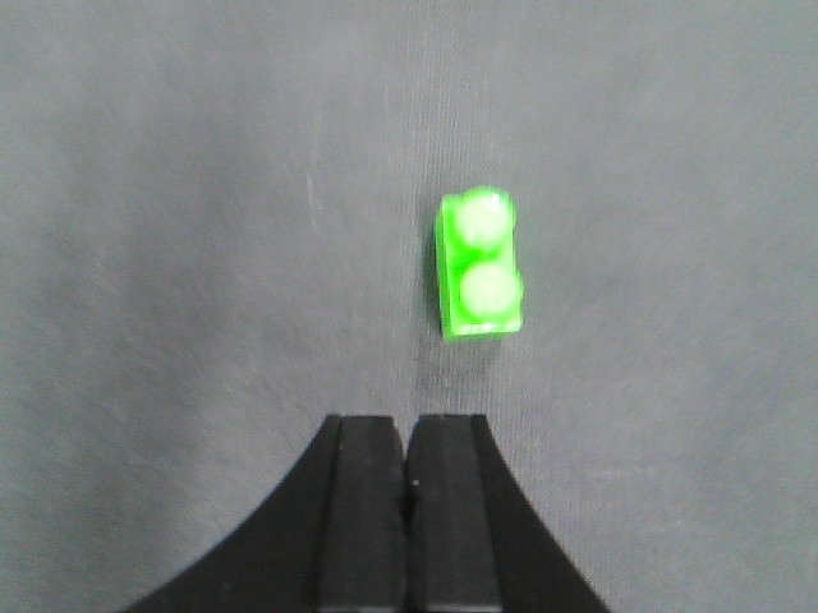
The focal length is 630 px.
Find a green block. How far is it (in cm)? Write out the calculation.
Position in the image: (478, 277)
Opposite edges: (472, 190), (484, 336)
Size in the image = sqrt((484 - 472)**2 + (336 - 190)**2) = 146 px
True size ~ 6.5 cm
Distance from the camera = focal length * true size / size in the image = 630 * 6.5 / 146 = 28.0 cm
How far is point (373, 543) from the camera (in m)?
0.08
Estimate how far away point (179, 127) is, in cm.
33.0
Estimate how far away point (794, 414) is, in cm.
31.7
